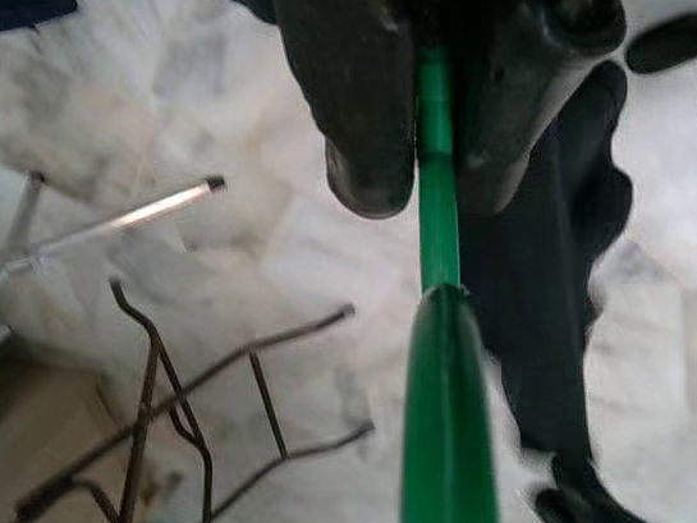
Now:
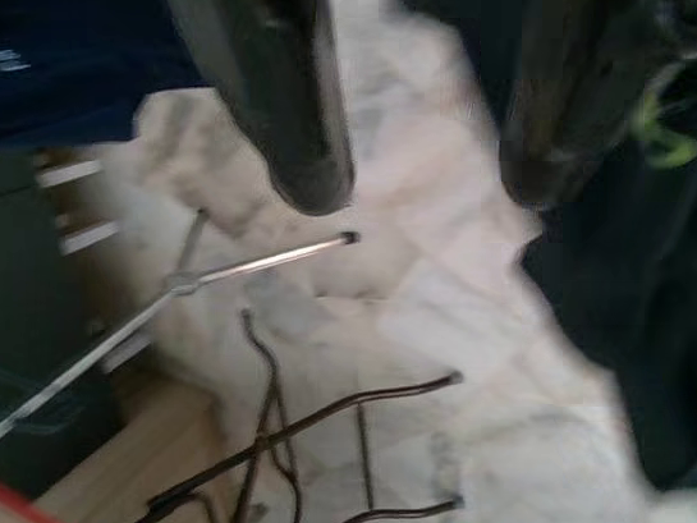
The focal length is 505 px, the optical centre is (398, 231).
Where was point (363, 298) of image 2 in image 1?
[241, 246]
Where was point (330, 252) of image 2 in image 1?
[197, 202]
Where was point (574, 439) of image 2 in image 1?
hidden
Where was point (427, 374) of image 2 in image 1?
[320, 312]
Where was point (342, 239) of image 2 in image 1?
[207, 186]
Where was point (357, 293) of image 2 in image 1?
[232, 241]
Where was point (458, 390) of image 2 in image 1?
[353, 323]
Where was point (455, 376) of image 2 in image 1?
[348, 310]
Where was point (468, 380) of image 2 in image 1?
[361, 311]
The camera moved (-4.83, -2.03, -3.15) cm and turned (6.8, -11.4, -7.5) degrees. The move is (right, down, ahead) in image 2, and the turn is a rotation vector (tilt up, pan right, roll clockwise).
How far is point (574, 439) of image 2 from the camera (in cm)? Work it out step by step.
Same point in image 1: hidden, so can't triangulate
Estimated depth ≈ 104.3 cm
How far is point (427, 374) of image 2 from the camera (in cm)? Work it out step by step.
Same point in image 1: (320, 312)
Lens distortion: small
Without the rotation = (320, 312) rotated by (-6.8, 11.4, 7.5) degrees = (406, 369)
Shift in x = 406 − 427 = -21 px
Pixels from centre = 406 − 398 = 8 px
Depth = (focal length × move right − pixels from centre × move ahead) ÷ shift = (505 × (-4.83) − 8 × (-3.15)) ÷ (-21) = (-2439.15 − (-25.2)) ÷ (-21) = -2413.95 ÷ (-21) = 114.9 cm
